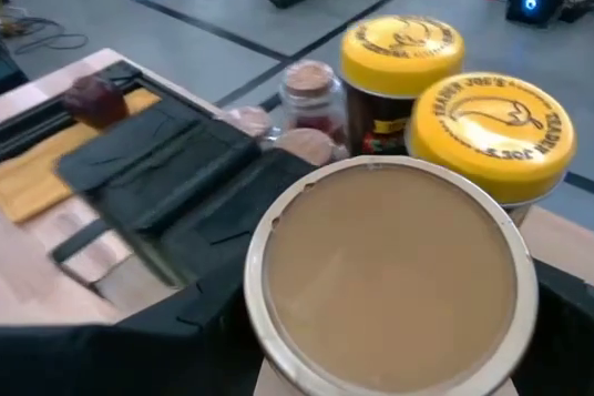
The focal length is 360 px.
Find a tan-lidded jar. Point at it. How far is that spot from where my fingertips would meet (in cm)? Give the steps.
Where the fingertips would meet: at (381, 257), depth ≈ 10.9 cm
Tan-lidded jar: at (391, 275), depth ≈ 7.5 cm
Forward = object depth - fingertip depth = 7.5 - 10.9 = -3.4 cm
Right of the fingertips ≈ -0.1 cm
Down from the fingertips ≈ -0.2 cm
Straight-line distance = sqrt(forward^2 + right^2 + down^2) = sqrt((-3.4)^2 + (-0.1)^2 + (-0.2)^2) = 3.4 cm
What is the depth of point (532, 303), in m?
0.07
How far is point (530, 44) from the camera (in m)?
2.10
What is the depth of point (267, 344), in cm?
6.5
